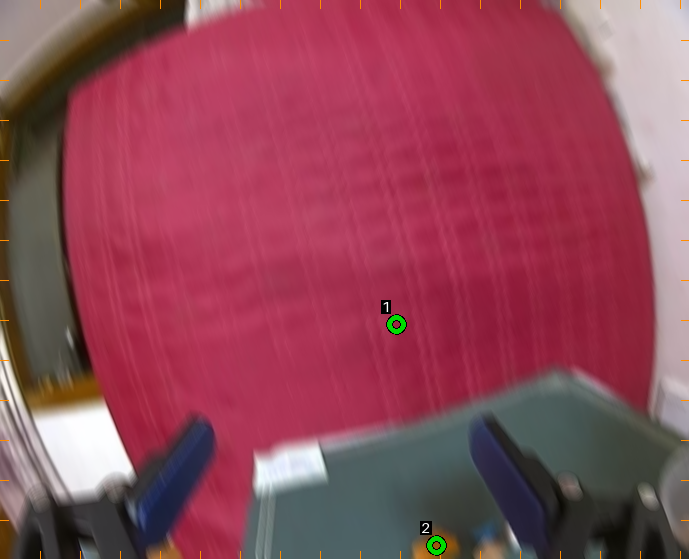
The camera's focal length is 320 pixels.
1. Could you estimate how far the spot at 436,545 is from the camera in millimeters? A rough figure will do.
281
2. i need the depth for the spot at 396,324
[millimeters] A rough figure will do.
667
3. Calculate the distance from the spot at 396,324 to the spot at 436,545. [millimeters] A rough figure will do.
447
